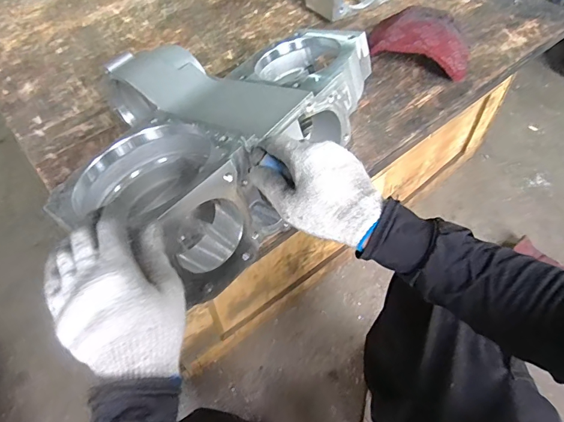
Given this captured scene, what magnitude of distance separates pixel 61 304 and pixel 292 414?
0.728 metres

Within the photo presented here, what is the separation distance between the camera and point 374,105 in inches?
29.38

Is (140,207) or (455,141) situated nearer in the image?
(140,207)

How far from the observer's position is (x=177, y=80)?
1.886 ft

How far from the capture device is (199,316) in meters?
0.767

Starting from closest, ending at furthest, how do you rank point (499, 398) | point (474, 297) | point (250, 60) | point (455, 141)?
1. point (474, 297)
2. point (499, 398)
3. point (250, 60)
4. point (455, 141)

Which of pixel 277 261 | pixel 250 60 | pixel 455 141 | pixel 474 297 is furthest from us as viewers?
pixel 455 141

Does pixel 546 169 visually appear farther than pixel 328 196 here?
Yes

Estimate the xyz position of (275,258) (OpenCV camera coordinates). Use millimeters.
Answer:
(-14, 102, 888)

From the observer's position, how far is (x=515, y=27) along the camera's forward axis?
0.900m

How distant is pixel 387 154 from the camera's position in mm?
674

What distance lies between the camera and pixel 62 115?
75.2 cm

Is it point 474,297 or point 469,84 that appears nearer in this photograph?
point 474,297

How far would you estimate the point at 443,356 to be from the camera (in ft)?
1.736

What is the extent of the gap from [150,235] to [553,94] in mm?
1715

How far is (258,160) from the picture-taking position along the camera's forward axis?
0.418 m

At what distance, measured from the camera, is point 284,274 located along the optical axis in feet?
3.085

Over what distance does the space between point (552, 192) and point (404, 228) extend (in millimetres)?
1128

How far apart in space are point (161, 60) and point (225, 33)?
1.188 ft

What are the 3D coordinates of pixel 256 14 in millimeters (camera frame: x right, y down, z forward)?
(-59, -452, 941)

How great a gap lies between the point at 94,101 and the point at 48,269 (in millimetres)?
527

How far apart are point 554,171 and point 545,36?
0.578 meters

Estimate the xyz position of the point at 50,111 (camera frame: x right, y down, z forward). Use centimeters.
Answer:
(-42.8, -18.4, 75.8)
